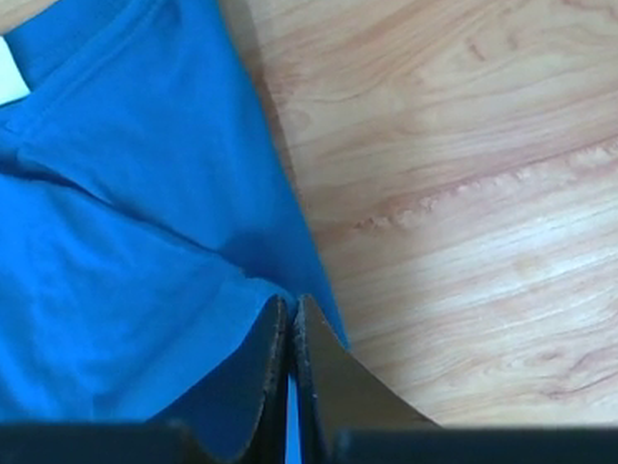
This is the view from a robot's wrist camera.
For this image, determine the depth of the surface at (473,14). 215 millimetres.
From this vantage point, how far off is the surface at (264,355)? 104 millimetres.
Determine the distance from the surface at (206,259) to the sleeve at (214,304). 18 millimetres.
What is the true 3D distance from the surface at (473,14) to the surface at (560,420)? 153 millimetres.
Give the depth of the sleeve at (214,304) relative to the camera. 246 millimetres.
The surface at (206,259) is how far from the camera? 243 millimetres.
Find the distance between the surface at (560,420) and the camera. 244 millimetres.
